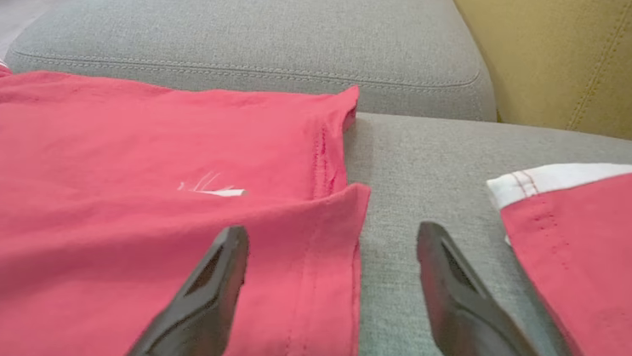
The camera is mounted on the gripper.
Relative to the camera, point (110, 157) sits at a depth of 206 mm.
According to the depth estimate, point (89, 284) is 137 mm from the camera.
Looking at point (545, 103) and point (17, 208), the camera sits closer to point (17, 208).
